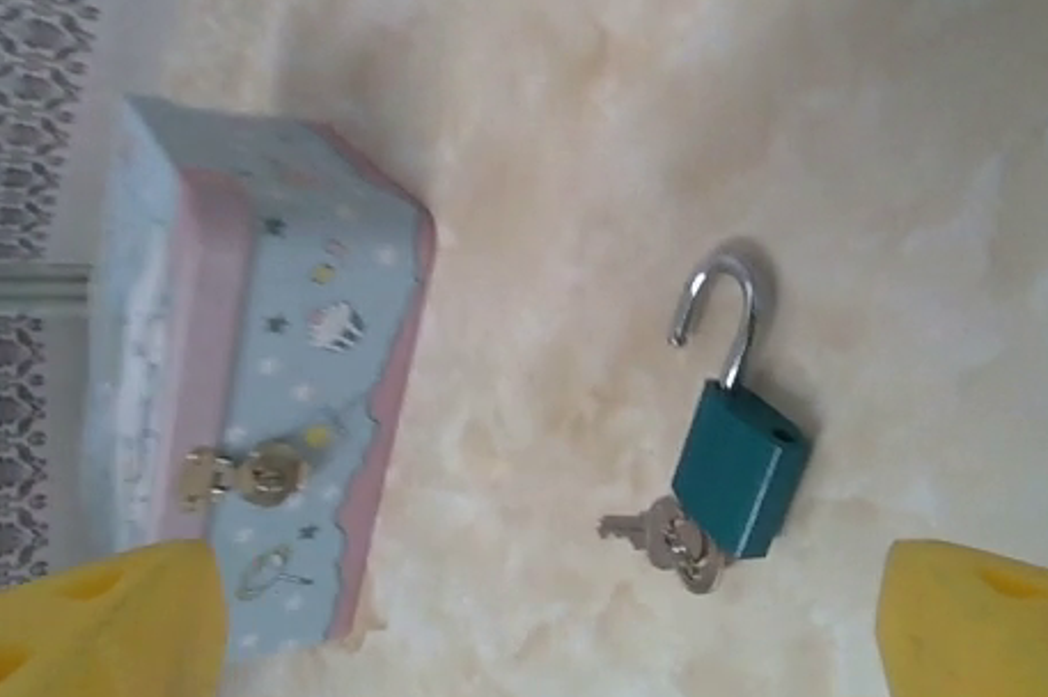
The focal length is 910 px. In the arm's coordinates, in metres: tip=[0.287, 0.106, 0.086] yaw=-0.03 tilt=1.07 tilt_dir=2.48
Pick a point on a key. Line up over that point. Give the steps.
Key: at (657, 544)
Spot straight below the gripper: (978, 500)
Error right in the image ≈ -0.073 m
Error up in the image ≈ -0.019 m
Image right, in the arm's axes = (cos(yaw), sin(yaw)) = (cos(-0.03), sin(-0.03)) = (1.000, -0.030)
Image up, in the arm's axes = (-sin(yaw), cos(yaw)) = (0.030, 1.000)
Move = error right × image right + error up × image up = -0.073 × (1.000, -0.030) + (-0.019) × (0.030, 1.000) = (-0.074, -0.017) m
New position = tip + move = (0.287, 0.106) + (-0.074, -0.017) = (0.213, 0.089) m
Length of the move = √((-0.074)² + (-0.017)²) = 0.076 m
Already lined up (within 0.02 m)? 0.076 ≥ 0.02, so no
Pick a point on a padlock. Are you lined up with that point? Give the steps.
Padlock: at (741, 466)
Spot straight below the gripper: (978, 500)
Error right in the image ≈ -0.039 m
Error up in the image ≈ 0.002 m
Image right, in the arm's axes = (cos(yaw), sin(yaw)) = (cos(-0.03), sin(-0.03)) = (1.000, -0.030)
Image up, in the arm's axes = (-sin(yaw), cos(yaw)) = (0.030, 1.000)
Move = error right × image right + error up × image up = -0.039 × (1.000, -0.030) + 0.002 × (0.030, 1.000) = (-0.039, 0.003) m
New position = tip + move = (0.287, 0.106) + (-0.039, 0.003) = (0.248, 0.109) m
Length of the move = √((-0.039)² + 0.003²) = 0.039 m
Lined up (within 0.02 m)? 0.039 ≥ 0.02, so no
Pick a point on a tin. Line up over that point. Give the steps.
Tin: at (248, 351)
Spot straight below the gripper: (978, 500)
Error right in the image ≈ -0.188 m
Error up in the image ≈ 0.021 m
Image right, in the arm's axes = (cos(yaw), sin(yaw)) = (cos(-0.03), sin(-0.03)) = (1.000, -0.030)
Image up, in the arm's axes = (-sin(yaw), cos(yaw)) = (0.030, 1.000)
Move = error right × image right + error up × image up = -0.188 × (1.000, -0.030) + 0.021 × (0.030, 1.000) = (-0.187, 0.027) m
New position = tip + move = (0.287, 0.106) + (-0.187, 0.027) = (0.100, 0.133) m
Length of the move = √((-0.187)² + 0.027²) = 0.189 m
Already lined up (within 0.02 m)? 0.189 ≥ 0.02, so no
